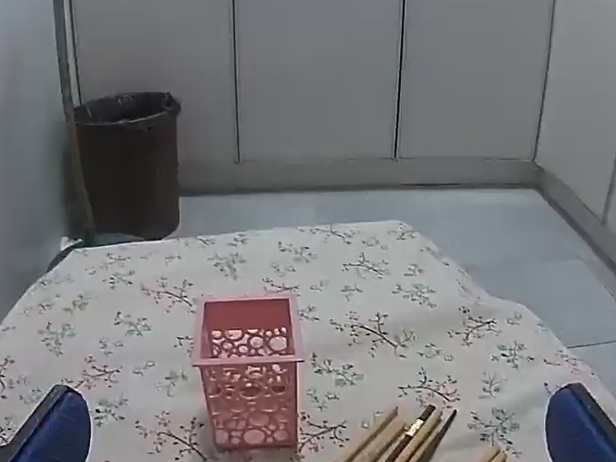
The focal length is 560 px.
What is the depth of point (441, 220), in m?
1.36
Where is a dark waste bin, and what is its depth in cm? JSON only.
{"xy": [127, 135], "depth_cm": 108.8}
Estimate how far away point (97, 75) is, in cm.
127.3
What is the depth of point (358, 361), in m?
0.52
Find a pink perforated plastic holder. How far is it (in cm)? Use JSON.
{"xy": [253, 403], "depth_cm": 40.1}
